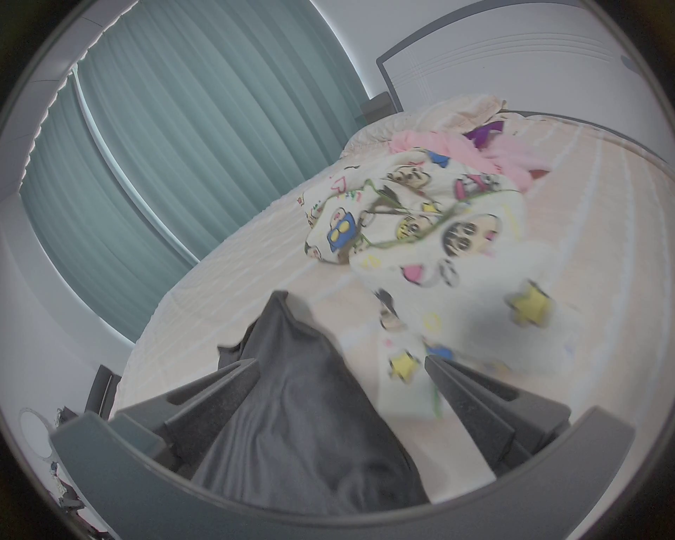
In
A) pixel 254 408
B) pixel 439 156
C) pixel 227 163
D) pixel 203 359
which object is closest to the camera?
pixel 254 408

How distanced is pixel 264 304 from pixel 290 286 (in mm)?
53

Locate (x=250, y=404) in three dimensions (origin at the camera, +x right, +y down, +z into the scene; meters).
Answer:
(-0.086, 0.133, 0.145)

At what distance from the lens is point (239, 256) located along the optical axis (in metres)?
0.534

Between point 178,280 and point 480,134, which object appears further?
point 178,280

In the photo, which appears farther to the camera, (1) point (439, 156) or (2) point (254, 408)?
(1) point (439, 156)

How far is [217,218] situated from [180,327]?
102.1cm

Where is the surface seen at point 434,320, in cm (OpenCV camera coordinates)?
(6.1, 3.1, 10.4)

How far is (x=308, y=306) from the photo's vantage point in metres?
0.222

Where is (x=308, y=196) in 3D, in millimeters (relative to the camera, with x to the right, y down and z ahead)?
(-42, -107, 252)

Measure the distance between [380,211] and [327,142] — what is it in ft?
4.320

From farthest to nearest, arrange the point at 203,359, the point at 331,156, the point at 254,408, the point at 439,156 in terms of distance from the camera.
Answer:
the point at 331,156, the point at 203,359, the point at 439,156, the point at 254,408

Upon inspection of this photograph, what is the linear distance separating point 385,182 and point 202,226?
1453 millimetres

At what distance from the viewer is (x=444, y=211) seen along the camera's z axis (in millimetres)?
151

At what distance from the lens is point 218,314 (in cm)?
33.2

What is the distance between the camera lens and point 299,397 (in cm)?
12.2

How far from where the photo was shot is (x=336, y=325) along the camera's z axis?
0.182 m

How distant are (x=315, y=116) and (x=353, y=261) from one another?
1.366 metres

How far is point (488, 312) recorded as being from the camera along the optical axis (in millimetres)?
77

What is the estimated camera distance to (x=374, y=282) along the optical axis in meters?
0.155

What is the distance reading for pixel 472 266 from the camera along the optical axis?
8.6 centimetres

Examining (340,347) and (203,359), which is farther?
(203,359)

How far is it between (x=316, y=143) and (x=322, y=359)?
1394 mm
